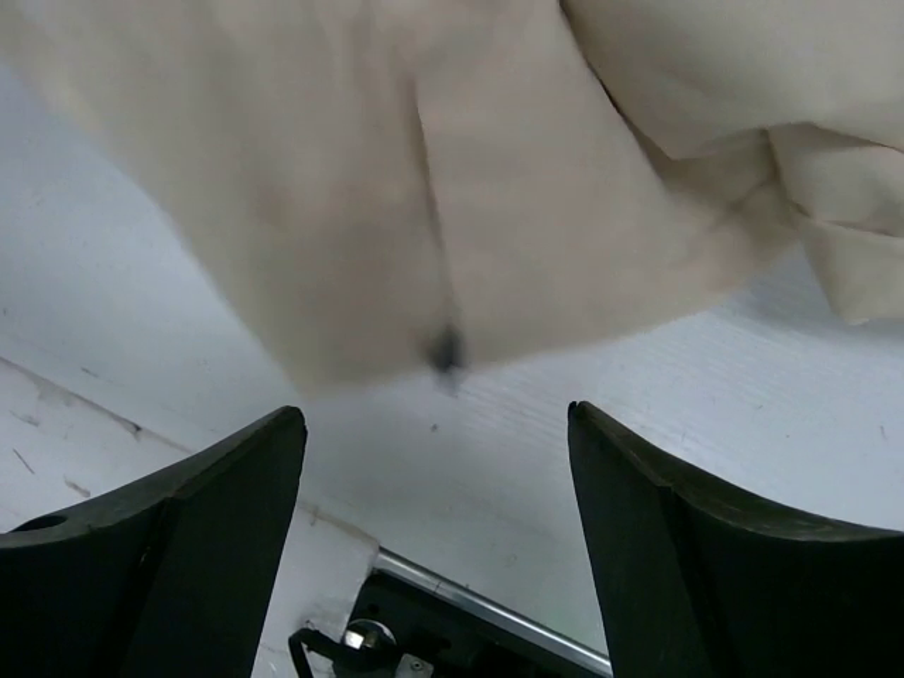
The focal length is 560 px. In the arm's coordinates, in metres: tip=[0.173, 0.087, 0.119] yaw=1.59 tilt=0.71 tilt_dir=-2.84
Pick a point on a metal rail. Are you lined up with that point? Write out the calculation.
Metal rail: pixel (495, 608)
Spot straight below the gripper: (495, 343)
Error right in the image ≈ -0.002 m
Error up in the image ≈ -0.136 m
Image right, in the arm's axes = (cos(yaw), sin(yaw)) = (cos(1.59), sin(1.59)) = (-0.019, 1.000)
Image up, in the arm's axes = (-sin(yaw), cos(yaw)) = (-1.000, -0.019)
Move = error right × image right + error up × image up = -0.002 × (-0.019, 1.000) + (-0.136) × (-1.000, -0.019) = (0.136, 0.001) m
New position = tip + move = (0.173, 0.087) + (0.136, 0.001) = (0.309, 0.088) m
Distance to move = √(0.136² + 0.001²) = 0.136 m
Lined up (within 0.02 m)? 0.136 ≥ 0.02, so no
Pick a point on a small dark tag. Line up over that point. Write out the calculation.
Small dark tag: pixel (447, 343)
Spot straight below the gripper: (495, 343)
Error right in the image ≈ -0.022 m
Error up in the image ≈ -0.001 m
Image right, in the arm's axes = (cos(yaw), sin(yaw)) = (cos(1.59), sin(1.59)) = (-0.019, 1.000)
Image up, in the arm's axes = (-sin(yaw), cos(yaw)) = (-1.000, -0.019)
Move = error right × image right + error up × image up = -0.022 × (-0.019, 1.000) + (-0.001) × (-1.000, -0.019) = (0.001, -0.022) m
New position = tip + move = (0.173, 0.087) + (0.001, -0.022) = (0.174, 0.065) m
Distance to move = √(0.001² + (-0.022)²) = 0.022 m
Already lined up (within 0.02 m)? 0.022 ≥ 0.02, so no
